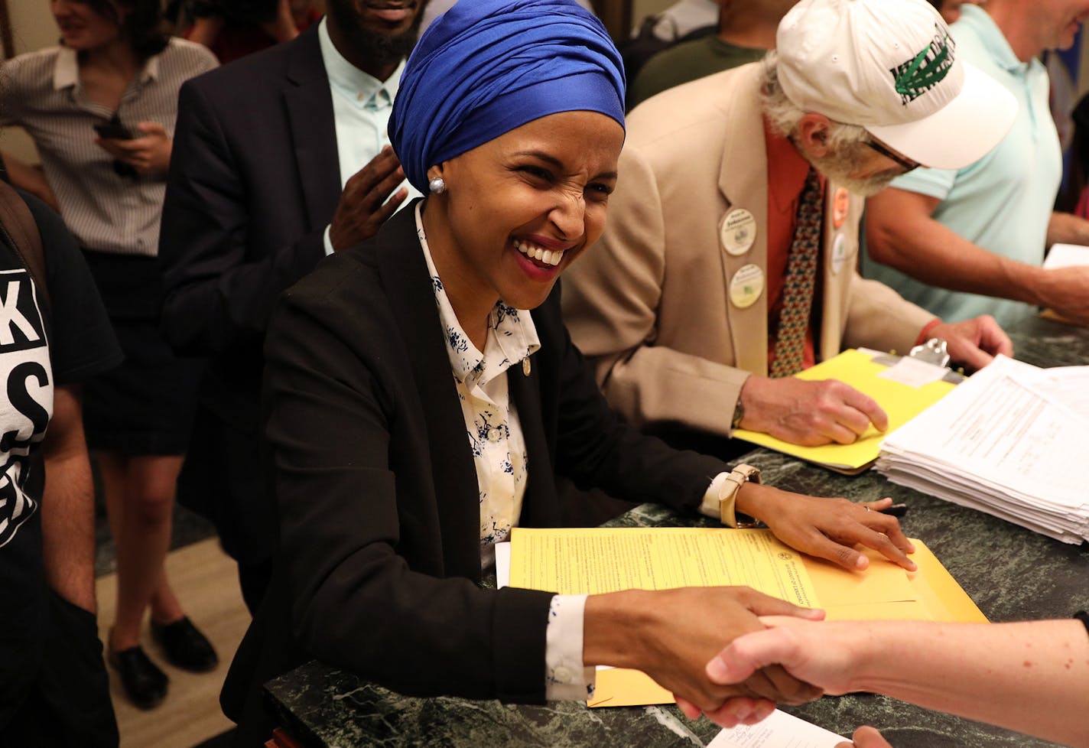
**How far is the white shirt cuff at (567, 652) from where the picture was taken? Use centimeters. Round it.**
98 centimeters.

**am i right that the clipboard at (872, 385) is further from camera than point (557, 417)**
Yes.

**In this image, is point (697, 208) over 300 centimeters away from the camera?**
No.

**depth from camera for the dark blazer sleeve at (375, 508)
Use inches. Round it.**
41 inches.

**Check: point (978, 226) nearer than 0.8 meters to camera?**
No.

